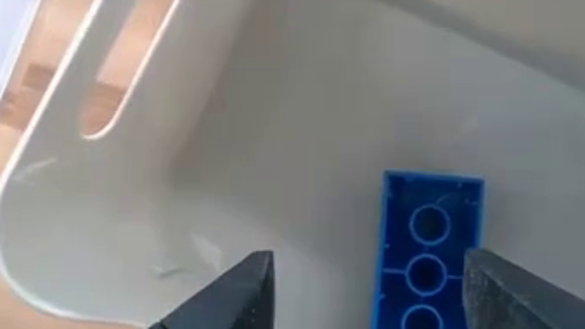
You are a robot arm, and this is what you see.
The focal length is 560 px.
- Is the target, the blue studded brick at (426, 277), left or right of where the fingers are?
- Right.
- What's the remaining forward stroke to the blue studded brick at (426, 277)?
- Approximately 6 cm.
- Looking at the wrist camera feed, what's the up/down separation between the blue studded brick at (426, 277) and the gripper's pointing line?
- Down 4 cm.
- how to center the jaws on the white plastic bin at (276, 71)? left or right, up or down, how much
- Left 3 cm; up 2 cm.
